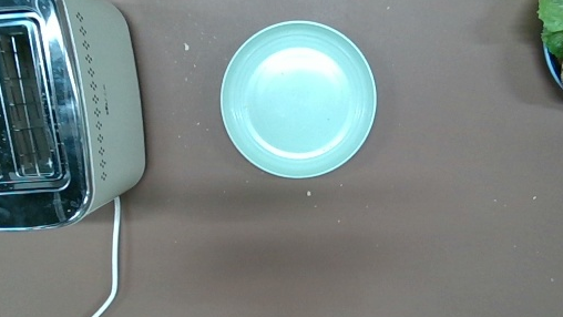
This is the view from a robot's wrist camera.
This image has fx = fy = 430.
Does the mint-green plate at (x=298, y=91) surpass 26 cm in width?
No.

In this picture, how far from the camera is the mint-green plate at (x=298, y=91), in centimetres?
~56.5 cm.

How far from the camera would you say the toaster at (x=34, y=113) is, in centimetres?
~42.5 cm.

